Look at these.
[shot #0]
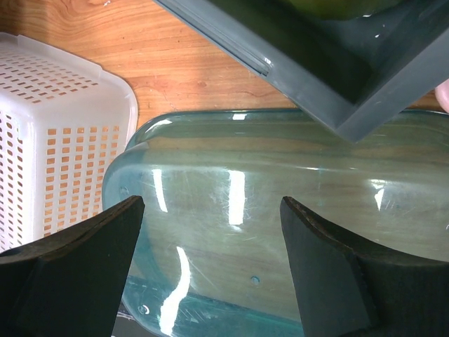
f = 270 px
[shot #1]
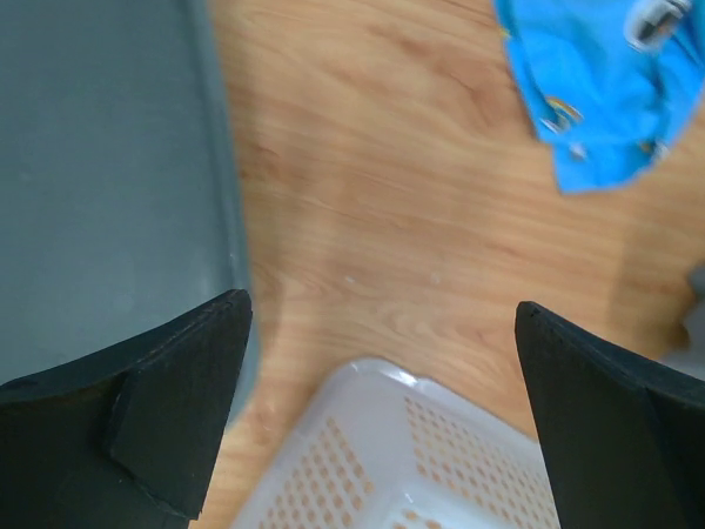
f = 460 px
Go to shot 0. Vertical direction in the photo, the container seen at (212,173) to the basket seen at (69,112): up.
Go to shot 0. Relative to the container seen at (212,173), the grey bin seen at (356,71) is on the right in the image.
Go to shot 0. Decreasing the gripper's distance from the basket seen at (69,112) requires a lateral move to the left.
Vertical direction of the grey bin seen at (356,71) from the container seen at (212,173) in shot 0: up
